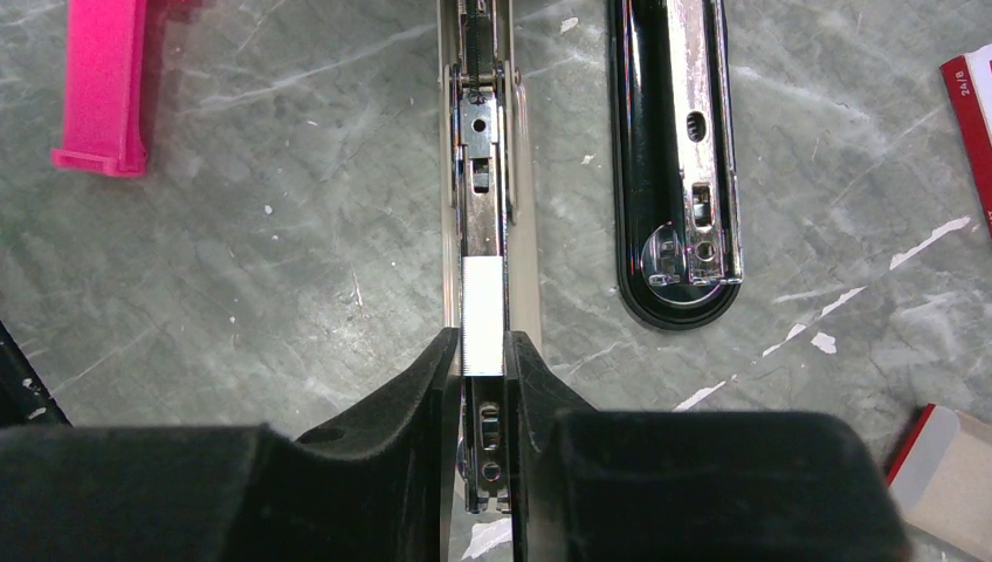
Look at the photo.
the small red-and-white box near x=965, y=70 horizontal side vs hand - Right
remaining fingertip advance to the small red-and-white box near x=965, y=70 - 7.5 cm
